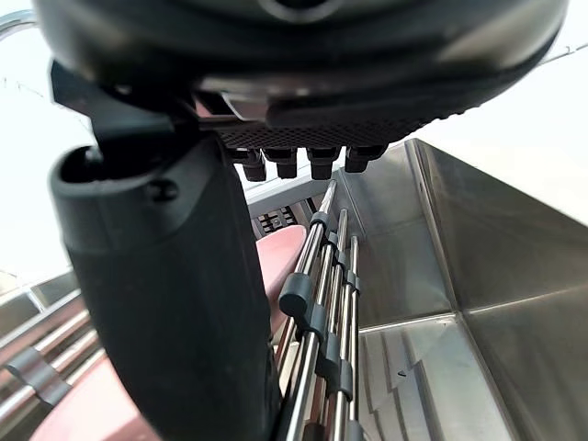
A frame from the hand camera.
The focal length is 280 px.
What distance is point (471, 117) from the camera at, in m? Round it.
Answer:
0.26
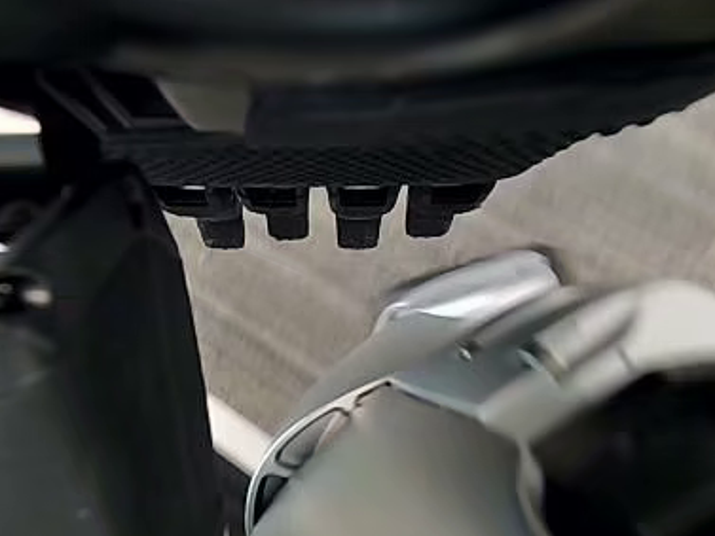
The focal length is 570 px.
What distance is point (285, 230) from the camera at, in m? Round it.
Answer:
0.13
